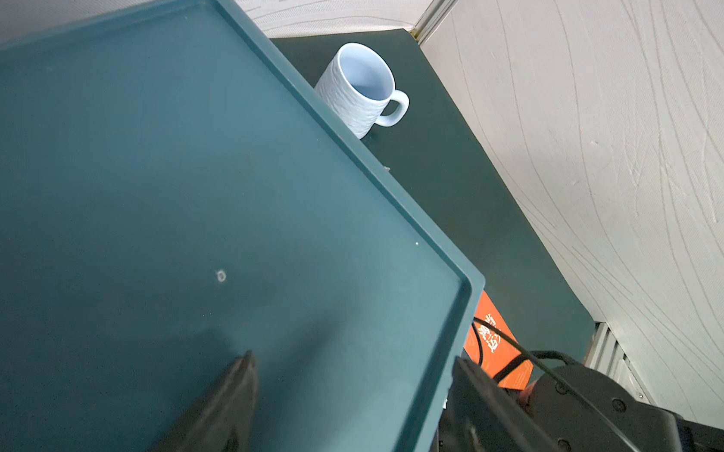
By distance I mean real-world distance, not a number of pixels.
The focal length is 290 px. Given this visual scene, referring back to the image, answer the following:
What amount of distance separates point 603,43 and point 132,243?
0.66m

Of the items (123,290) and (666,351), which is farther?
(666,351)

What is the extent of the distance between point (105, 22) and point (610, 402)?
0.979 feet

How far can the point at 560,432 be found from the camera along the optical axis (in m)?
0.17

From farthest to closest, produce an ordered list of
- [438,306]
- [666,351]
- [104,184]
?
[666,351] → [438,306] → [104,184]

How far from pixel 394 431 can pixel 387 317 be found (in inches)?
1.58

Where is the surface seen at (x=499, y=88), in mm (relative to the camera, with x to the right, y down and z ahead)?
(281, -266, 589)

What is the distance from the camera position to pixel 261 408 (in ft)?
0.32

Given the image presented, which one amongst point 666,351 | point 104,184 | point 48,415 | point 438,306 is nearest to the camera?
point 48,415

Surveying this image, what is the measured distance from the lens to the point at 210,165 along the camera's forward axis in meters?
0.11

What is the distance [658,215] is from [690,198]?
0.150ft

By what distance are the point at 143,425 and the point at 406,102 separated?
0.41 metres

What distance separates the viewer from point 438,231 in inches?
6.16

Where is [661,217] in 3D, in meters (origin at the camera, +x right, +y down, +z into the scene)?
(0.518, -0.015, 0.514)

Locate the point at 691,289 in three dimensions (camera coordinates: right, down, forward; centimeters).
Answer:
(58.6, 10.5, 53.5)

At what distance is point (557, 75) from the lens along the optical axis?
0.52m

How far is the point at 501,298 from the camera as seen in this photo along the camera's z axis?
508mm

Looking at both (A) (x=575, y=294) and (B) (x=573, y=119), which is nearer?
(B) (x=573, y=119)

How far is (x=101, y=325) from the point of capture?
0.08 metres

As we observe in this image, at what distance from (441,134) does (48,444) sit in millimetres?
583

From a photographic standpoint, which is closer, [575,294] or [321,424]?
[321,424]

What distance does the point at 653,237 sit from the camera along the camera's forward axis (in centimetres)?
53.5

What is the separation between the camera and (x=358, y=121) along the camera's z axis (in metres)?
0.38
